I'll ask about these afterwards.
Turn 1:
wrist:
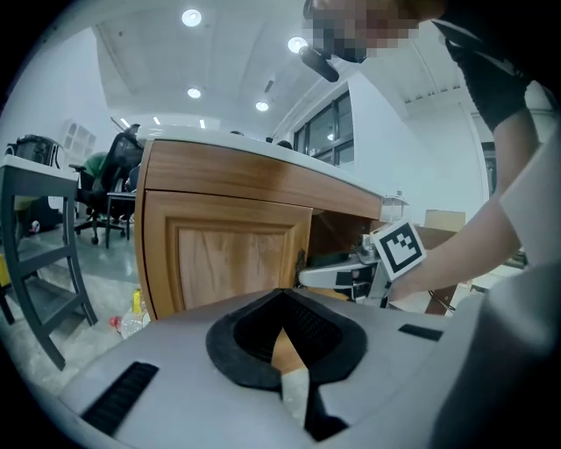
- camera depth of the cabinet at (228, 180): 0.182m
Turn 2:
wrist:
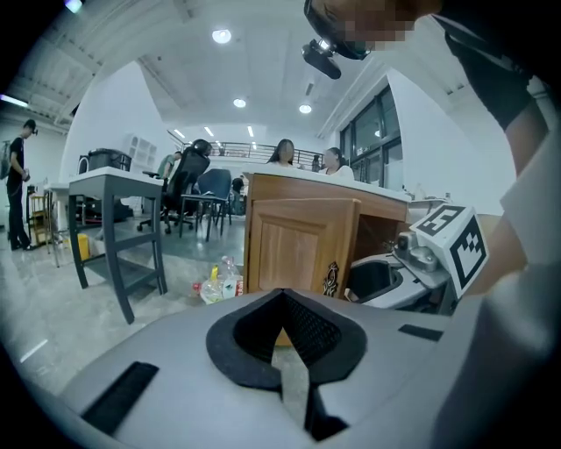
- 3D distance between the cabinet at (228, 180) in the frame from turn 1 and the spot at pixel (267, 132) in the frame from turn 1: 7.230m
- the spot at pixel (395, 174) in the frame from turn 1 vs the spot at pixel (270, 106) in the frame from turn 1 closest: The spot at pixel (395, 174) in the frame from turn 1
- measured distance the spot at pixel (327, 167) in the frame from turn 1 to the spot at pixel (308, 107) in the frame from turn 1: 5.812m
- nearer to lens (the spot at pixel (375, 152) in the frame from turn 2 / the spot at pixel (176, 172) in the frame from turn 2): The spot at pixel (176, 172) in the frame from turn 2
